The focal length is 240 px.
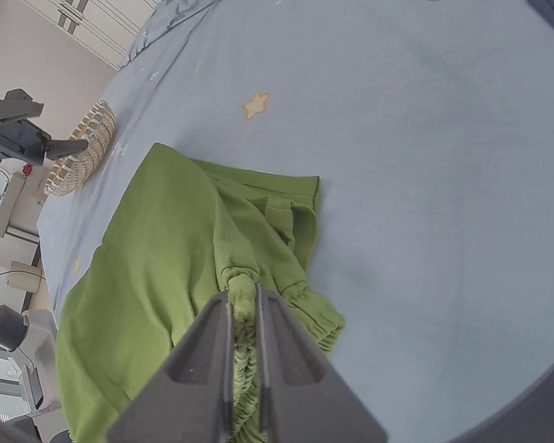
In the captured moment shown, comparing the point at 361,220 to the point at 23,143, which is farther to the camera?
the point at 23,143

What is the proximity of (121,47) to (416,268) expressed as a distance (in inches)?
94.36

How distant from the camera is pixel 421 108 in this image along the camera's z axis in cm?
14.0

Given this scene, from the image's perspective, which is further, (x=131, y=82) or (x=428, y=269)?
(x=131, y=82)

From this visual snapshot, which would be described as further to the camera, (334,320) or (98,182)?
(98,182)

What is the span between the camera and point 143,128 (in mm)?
373

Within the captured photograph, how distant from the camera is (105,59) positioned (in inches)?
62.35

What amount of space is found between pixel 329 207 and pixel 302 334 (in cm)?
9.8

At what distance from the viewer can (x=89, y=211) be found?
15.43 inches

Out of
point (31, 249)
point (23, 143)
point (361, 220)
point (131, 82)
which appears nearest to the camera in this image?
point (361, 220)

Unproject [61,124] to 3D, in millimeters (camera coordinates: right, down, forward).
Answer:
(-2152, -883, 1623)

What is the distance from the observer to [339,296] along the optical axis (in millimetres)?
138

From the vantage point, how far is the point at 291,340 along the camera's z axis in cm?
7.3

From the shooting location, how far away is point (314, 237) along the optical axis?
0.498ft

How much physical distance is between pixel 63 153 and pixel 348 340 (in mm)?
377

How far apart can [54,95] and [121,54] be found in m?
0.844

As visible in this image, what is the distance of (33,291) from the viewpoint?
7.297 ft

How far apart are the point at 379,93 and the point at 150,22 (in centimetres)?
105.9

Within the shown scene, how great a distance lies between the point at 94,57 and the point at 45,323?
2.571m

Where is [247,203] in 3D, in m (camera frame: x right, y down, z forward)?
(-0.019, -0.012, 0.156)

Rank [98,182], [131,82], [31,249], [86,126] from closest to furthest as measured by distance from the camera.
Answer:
[98,182], [86,126], [131,82], [31,249]

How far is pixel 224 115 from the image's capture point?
25.2 centimetres

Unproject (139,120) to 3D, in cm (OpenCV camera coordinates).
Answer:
(-28.2, -20.2, 40.3)
